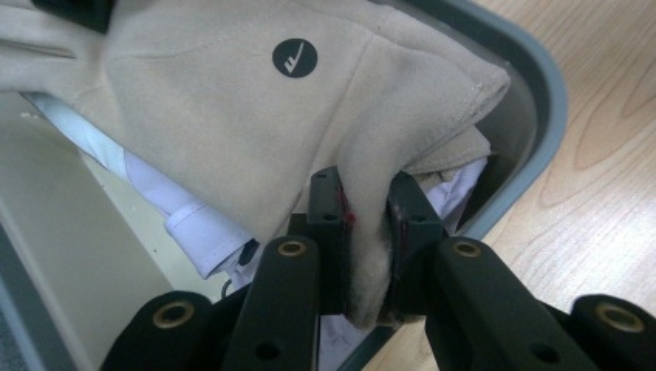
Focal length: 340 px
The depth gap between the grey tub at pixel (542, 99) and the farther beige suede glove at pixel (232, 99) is 2.2 cm.
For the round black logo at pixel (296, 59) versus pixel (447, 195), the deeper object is the round black logo at pixel (296, 59).
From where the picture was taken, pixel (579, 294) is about 15.3 cm away.
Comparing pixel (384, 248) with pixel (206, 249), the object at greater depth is pixel (206, 249).
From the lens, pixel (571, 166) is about 17.3 cm away.
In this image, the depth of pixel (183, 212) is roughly 11.8 cm.
